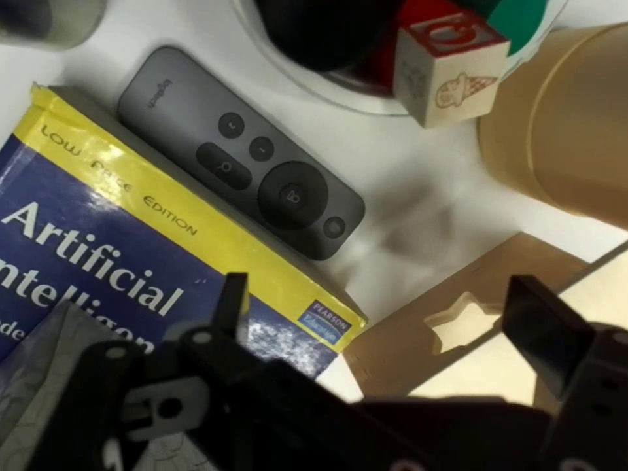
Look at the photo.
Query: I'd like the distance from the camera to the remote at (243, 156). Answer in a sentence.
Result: The camera is 248 mm from the remote at (243, 156).
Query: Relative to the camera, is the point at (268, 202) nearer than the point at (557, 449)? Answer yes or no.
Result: no
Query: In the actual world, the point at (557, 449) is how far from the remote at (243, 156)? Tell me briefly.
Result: Roughly 201 mm.
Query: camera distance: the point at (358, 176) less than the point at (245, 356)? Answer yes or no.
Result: no
